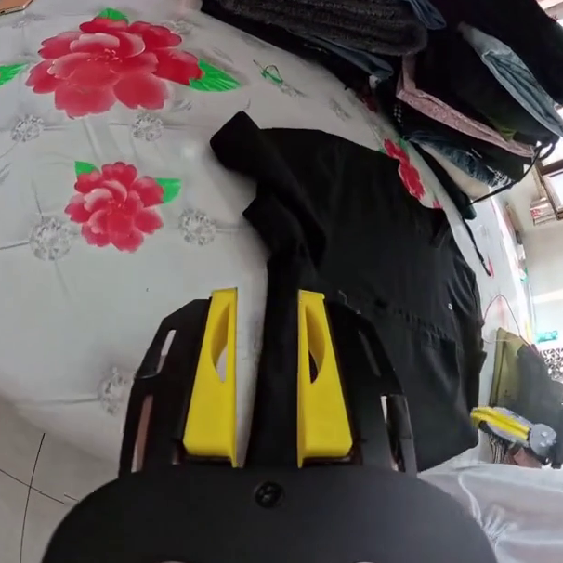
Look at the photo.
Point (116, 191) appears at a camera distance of 21.8cm.
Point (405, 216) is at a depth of 51.7cm.
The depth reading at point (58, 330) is 16.3cm.
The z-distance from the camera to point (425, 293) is 49.8cm.
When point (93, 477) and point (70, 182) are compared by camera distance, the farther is point (70, 182).
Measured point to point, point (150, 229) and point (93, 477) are 23.5cm apart.
